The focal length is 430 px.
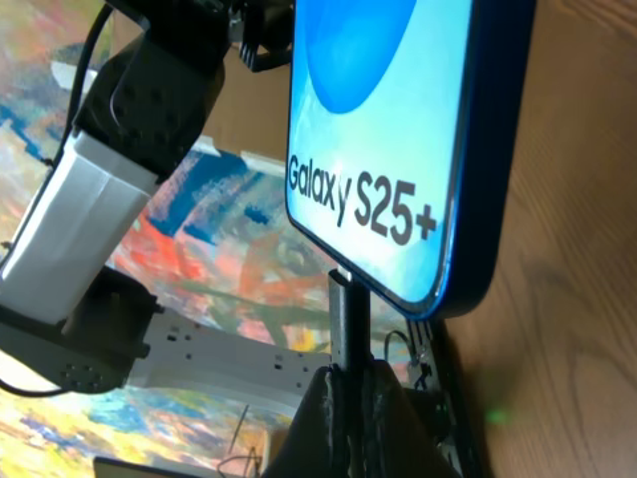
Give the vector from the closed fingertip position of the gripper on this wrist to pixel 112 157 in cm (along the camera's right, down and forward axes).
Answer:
(-12.3, -8.1, 15.8)

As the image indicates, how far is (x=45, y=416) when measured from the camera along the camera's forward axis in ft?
5.429

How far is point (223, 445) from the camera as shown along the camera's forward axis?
1731 millimetres

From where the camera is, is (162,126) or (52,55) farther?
(52,55)

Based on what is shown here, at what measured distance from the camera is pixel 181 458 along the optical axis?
1795mm

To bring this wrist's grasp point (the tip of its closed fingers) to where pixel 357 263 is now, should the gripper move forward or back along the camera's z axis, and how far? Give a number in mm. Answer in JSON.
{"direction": "back", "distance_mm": 17}

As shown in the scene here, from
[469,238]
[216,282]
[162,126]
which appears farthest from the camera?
[216,282]

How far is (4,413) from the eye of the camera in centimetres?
164.2

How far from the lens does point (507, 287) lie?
1.539 feet

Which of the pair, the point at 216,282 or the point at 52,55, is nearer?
the point at 52,55

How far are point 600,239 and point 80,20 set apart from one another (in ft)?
2.945

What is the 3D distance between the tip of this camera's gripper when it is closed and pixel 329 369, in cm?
1.0

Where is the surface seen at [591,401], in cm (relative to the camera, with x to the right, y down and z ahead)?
(21.8, 13.0, 33.2)

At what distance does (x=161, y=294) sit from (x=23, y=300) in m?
0.920

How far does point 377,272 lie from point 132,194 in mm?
230

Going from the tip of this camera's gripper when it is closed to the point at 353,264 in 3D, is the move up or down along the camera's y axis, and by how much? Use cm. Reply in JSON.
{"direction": "up", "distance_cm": 3.0}

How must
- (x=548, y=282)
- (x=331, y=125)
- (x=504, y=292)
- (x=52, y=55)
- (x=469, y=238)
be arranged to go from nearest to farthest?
(x=469, y=238)
(x=331, y=125)
(x=548, y=282)
(x=504, y=292)
(x=52, y=55)

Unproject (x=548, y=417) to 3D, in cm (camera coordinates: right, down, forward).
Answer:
(20.4, 15.8, 37.1)

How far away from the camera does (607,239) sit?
1.160ft

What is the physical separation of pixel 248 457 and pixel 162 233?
1113mm

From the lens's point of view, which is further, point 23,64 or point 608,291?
point 23,64

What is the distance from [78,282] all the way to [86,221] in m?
0.060

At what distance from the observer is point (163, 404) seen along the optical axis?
5.232 feet

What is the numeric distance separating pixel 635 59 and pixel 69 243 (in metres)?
0.483

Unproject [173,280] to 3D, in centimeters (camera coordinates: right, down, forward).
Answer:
(-38.7, 11.2, 117.1)

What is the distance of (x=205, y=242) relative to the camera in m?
1.088

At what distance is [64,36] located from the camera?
2.666 feet
